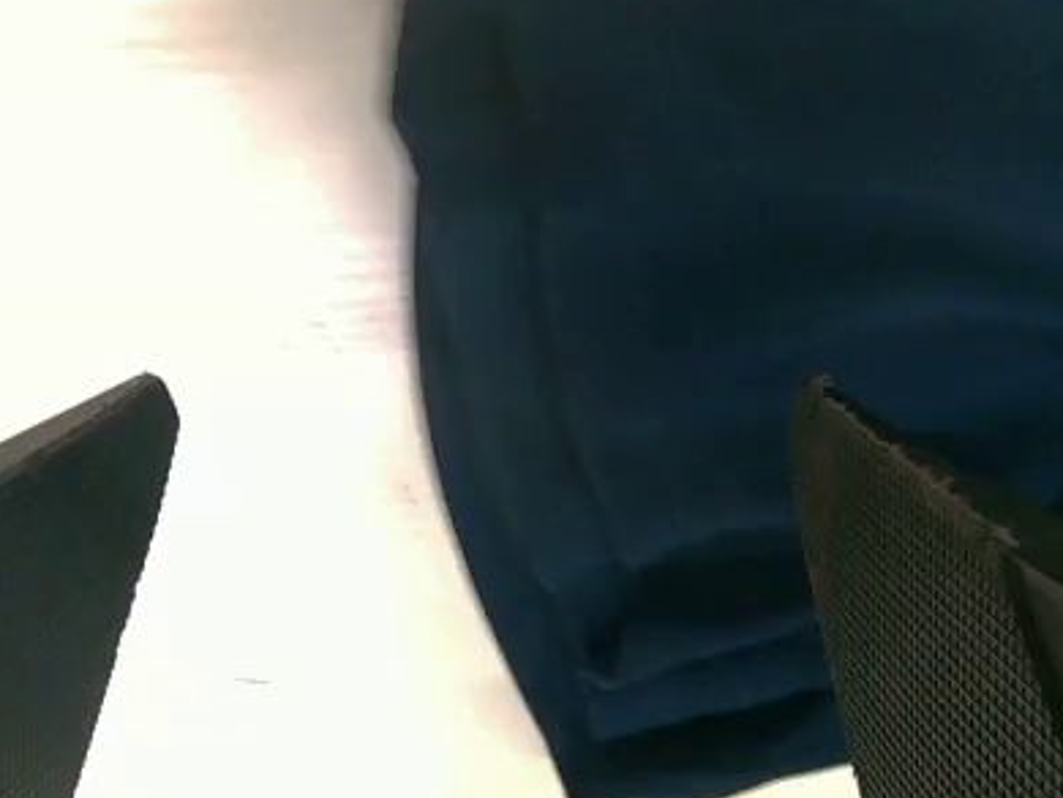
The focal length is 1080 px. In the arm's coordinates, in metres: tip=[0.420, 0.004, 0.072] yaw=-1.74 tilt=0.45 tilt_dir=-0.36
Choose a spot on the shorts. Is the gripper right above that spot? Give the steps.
Shorts: at (791, 241)
Spot straight below the gripper: (459, 231)
Gap right in the picture ≈ 0.063 m
Gap up in the picture ≈ -0.002 m
Picture right, in the arm's axes = (cos(yaw), sin(yaw)) = (cos(-1.74), sin(-1.74)) = (-0.168, -0.986)
Picture up, in the arm's axes = (-sin(yaw), cos(yaw)) = (0.986, -0.168)
Move = gap right × picture right + gap up × picture up = 0.063 × (-0.168, -0.986) + (-0.002) × (0.986, -0.168) = (-0.013, -0.062) m
Goal = tip + move = (0.420, 0.004) + (-0.013, -0.062) = (0.407, -0.058) m
Distance to move = √((-0.013)² + (-0.062)²) = 0.063 m
Lined up (within 0.02 m)? 0.063 ≥ 0.02, so no
